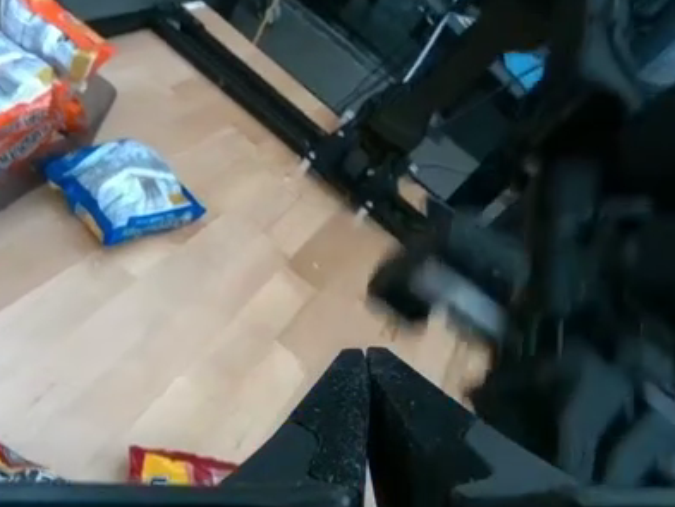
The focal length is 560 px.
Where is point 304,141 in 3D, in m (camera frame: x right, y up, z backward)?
(-0.050, 0.165, -0.828)

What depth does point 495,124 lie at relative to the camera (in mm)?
1212

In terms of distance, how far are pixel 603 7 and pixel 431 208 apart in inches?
21.21

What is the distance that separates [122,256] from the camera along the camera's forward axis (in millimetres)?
529

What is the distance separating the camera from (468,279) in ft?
0.680

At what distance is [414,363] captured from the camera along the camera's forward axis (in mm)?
674

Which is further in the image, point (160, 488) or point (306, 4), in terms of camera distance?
point (306, 4)

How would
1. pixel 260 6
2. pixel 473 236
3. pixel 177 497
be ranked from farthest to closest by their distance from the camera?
pixel 260 6 → pixel 473 236 → pixel 177 497

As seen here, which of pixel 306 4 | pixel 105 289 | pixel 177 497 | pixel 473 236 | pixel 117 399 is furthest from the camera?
pixel 306 4

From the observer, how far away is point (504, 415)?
0.220 meters

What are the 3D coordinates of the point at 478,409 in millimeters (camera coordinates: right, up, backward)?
(58, -65, -230)

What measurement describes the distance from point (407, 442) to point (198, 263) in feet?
1.742

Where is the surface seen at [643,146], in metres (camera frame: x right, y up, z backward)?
(0.135, 0.047, -0.253)

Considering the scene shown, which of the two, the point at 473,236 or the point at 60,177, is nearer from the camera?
the point at 473,236

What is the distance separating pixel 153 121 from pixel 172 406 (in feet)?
1.245

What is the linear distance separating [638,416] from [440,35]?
107.3cm

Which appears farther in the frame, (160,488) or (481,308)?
(481,308)

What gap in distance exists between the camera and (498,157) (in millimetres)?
1204

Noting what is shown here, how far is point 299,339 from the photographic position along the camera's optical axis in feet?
1.948

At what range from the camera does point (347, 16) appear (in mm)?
3623

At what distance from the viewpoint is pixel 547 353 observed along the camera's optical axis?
0.209 m

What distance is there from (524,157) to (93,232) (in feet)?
1.303
